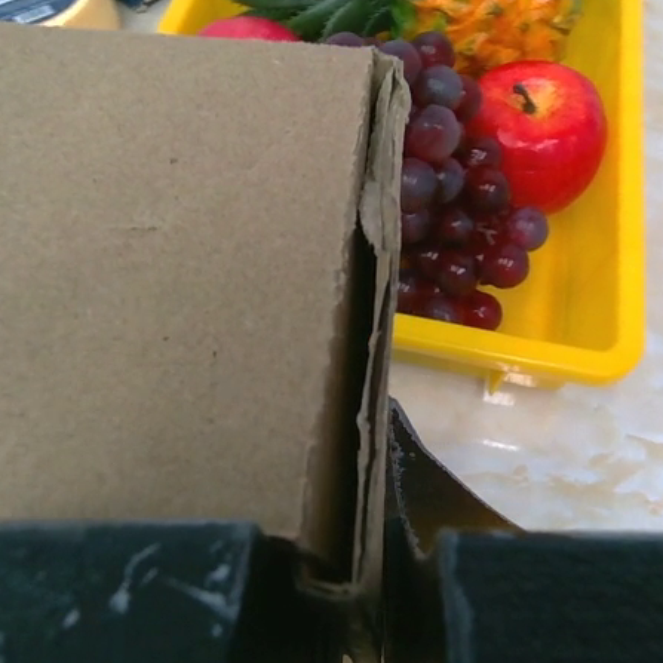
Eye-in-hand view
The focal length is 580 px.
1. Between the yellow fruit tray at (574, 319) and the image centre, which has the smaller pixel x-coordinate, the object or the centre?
the centre
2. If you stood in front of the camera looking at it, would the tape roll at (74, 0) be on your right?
yes
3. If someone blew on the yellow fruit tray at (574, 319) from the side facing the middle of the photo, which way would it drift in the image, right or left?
right
